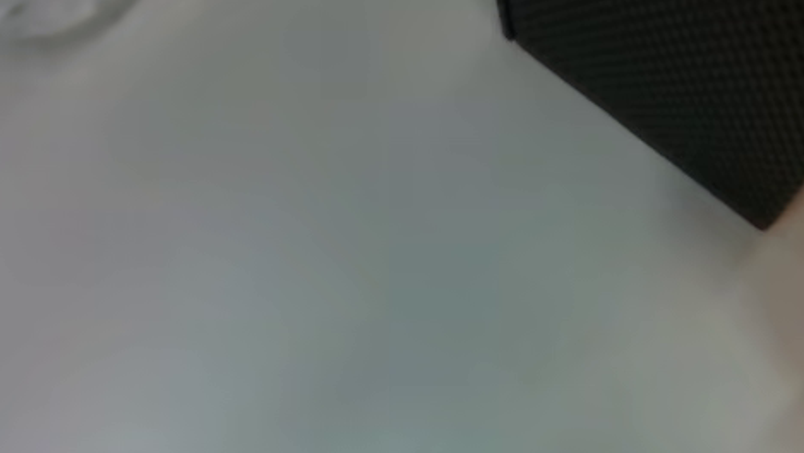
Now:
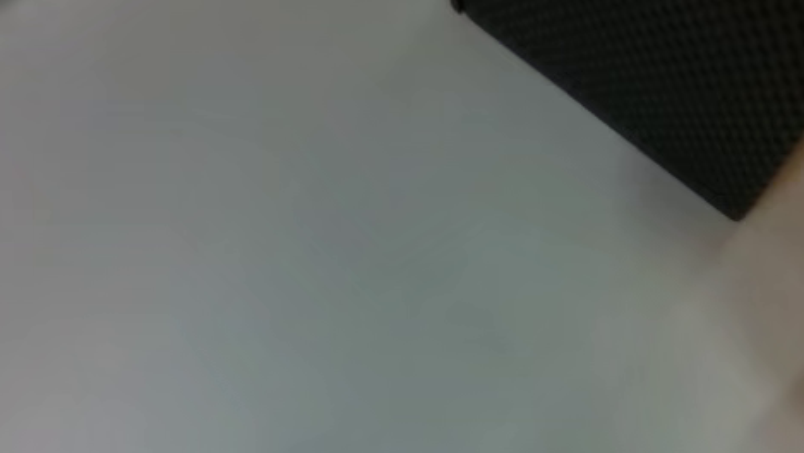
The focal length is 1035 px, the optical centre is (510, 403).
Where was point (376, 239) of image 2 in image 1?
[431, 245]
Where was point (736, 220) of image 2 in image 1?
[762, 230]
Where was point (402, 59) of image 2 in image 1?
[456, 81]
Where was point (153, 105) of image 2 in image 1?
[231, 122]
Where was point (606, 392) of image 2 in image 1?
[640, 386]
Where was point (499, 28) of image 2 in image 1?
[547, 54]
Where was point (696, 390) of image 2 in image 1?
[724, 386]
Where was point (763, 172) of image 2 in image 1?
[787, 189]
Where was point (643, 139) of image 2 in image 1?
[677, 156]
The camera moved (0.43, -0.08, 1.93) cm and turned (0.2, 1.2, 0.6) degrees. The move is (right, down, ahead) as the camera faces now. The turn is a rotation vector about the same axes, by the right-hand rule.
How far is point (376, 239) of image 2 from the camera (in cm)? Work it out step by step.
In image 1: (431, 245)
Lens distortion: small
Without the rotation = (431, 245) rotated by (-0.2, -1.2, -0.6) degrees = (408, 249)
Shift in x = 408 - 376 = 32 px
Pixels from centre = 408 - 510 = -102 px
Depth = (focal length × move right - pixels from centre × move ahead) / shift = (1035 × 0.43 - (-102) × 1.93) / 32 = (445.05 - (-196.86)) / 32 = 641.91 / 32 = 20.1 cm
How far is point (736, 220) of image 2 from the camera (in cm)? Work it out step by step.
In image 1: (762, 230)
Lens distortion: small
Without the rotation = (762, 230) rotated by (-0.2, -1.2, -0.6) degrees = (737, 232)
Shift in y = 232 - 220 = 12 px
Pixels from centre = 232 - 403 = -171 px
Depth = (focal length × move down - pixels from centre × move ahead) / shift = (1035 × (-0.08) - (-171) × 1.93) / 12 = (-82.8 - (-330.03)) / 12 = 247.23 / 12 = 20.6 cm
